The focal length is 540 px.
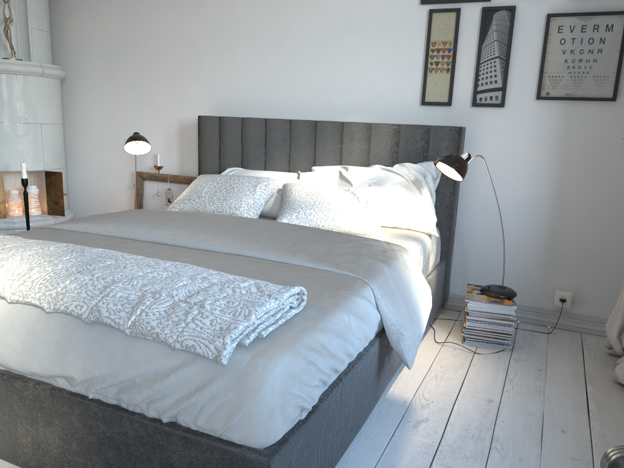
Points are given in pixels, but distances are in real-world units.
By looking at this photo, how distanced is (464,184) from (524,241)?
453mm

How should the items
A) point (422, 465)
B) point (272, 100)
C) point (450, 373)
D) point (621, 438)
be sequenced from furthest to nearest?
point (272, 100)
point (450, 373)
point (621, 438)
point (422, 465)

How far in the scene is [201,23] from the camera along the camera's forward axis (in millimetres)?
3532

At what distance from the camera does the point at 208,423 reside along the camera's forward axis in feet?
4.11

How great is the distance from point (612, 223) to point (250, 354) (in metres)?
2.31

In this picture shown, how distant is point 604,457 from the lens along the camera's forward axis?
1.65 metres

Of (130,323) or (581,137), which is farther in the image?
(581,137)

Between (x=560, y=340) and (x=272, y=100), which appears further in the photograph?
(x=272, y=100)

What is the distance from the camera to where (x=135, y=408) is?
1.35m

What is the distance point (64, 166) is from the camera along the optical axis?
4002 mm

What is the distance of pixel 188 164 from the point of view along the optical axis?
12.4 feet

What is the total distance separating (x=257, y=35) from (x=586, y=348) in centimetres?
259

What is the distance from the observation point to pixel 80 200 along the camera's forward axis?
4269mm

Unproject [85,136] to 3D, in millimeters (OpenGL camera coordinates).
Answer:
(-1734, 823, -4127)

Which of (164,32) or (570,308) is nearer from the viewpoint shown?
(570,308)

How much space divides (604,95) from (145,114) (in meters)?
2.89

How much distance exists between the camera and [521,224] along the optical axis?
2952mm

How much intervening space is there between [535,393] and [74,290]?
1792 mm

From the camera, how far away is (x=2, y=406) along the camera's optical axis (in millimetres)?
1538

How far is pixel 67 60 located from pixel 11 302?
10.3 ft

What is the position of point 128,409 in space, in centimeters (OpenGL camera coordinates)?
(-46, -42, -136)

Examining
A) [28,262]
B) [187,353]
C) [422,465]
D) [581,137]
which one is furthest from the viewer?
[581,137]

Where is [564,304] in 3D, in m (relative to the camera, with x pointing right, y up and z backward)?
(1.36, -0.33, -2.90)
